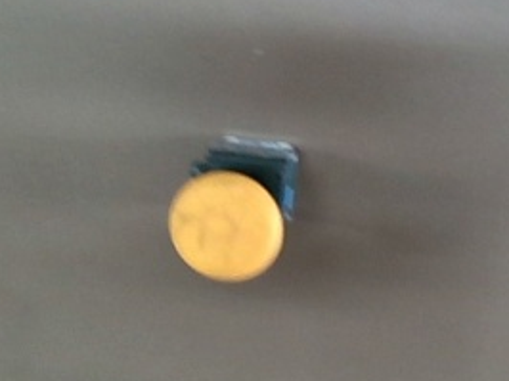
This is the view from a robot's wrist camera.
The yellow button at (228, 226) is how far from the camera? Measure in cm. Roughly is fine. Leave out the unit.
26
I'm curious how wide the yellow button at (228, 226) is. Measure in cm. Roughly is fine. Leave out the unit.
4
